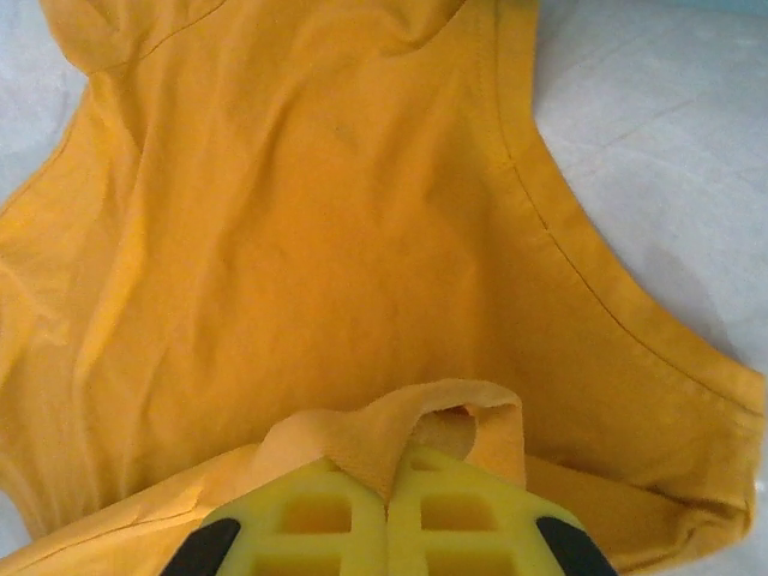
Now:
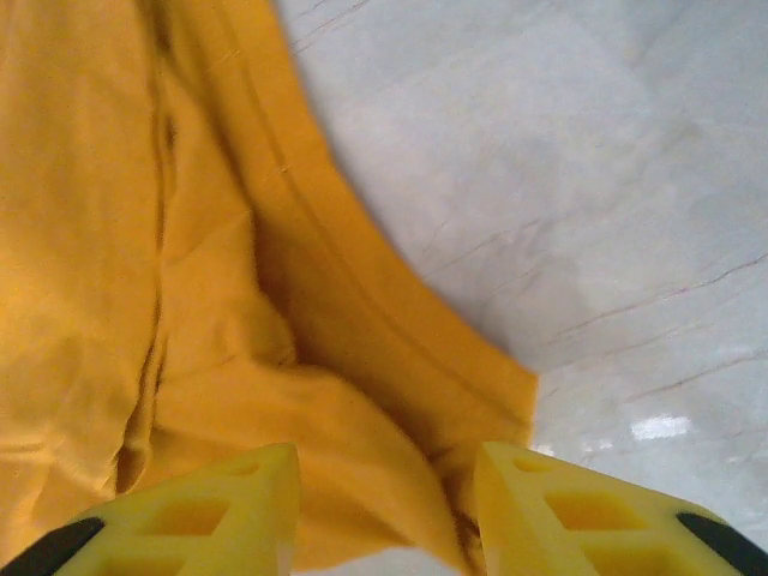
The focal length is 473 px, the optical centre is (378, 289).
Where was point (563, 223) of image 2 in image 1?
[742, 326]
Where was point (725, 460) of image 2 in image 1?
out of view
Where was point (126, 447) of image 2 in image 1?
[401, 457]
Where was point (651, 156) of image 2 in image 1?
out of view
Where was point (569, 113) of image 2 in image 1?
[749, 251]
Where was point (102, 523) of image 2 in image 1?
on the gripper
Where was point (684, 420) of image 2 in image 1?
out of view
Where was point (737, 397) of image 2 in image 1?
out of view
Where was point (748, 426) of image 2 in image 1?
out of view
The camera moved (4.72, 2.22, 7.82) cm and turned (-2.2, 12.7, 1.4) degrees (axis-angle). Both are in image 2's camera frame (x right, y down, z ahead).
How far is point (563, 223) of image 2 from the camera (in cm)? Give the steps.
In image 1: (742, 326)
Lens distortion: small
Without the rotation = (742, 326) rotated by (2.2, -12.7, -1.4) degrees = (597, 298)
Disparity in y = 298 - 223 = 75 px
Pixels from centre = 298 - 289 = 9 px
Depth = (focal length * move down - pixels from centre * move ahead) / disparity = (473 * 2.22 - 9 * 7.82) / 75 = (1050.06 - 70.38) / 75 = 979.68 / 75 = 13.1 cm
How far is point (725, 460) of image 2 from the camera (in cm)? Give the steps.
In image 1: out of view, so can't triangulate
Depth by eye ≈ 13.5 cm
